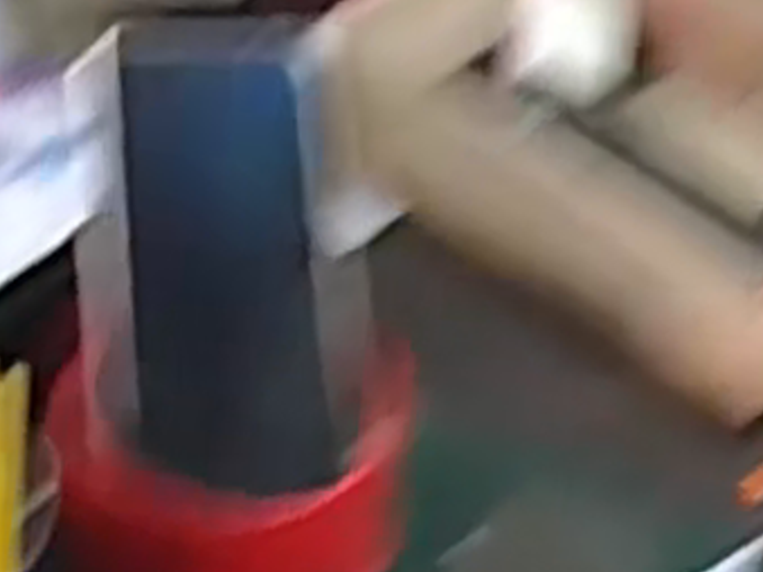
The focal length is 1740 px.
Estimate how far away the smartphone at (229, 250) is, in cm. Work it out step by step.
Edges: (223, 58), (240, 493)
Actual span across the view ≈ 13.7 cm
Apparent span = √((240 - 223)² + (493 - 58)²) = 435 px
Distance from the camera = focal length · actual span / apparent span = 1740 · 13.7 / 435 = 54.8 cm
